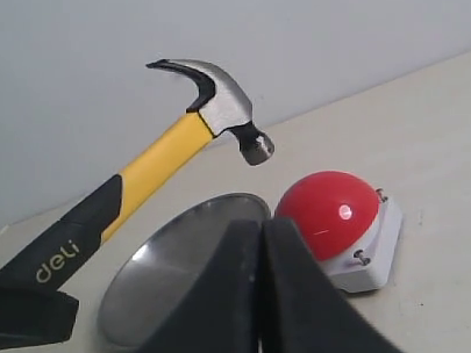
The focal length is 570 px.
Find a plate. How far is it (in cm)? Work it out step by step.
Location: (164, 269)
Edges: (103, 333), (245, 193)
Size in pixels = √((245 - 103)² + (333 - 193)²) = 199 px
Real size ≈ 19.4 cm
Depth = focal length × real size / size in pixels = 570 × 19.4 / 199 = 55.6 cm
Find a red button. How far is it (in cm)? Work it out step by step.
Location: (332, 209)
Edges: (308, 174), (390, 273)
Size in pixels = √((390 - 308)² + (273 - 174)²) = 129 px
Real size ≈ 9.4 cm
Depth = focal length × real size / size in pixels = 570 × 9.4 / 129 = 41.5 cm
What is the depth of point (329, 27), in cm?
67.0
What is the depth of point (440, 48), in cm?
65.7
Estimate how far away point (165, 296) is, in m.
0.561
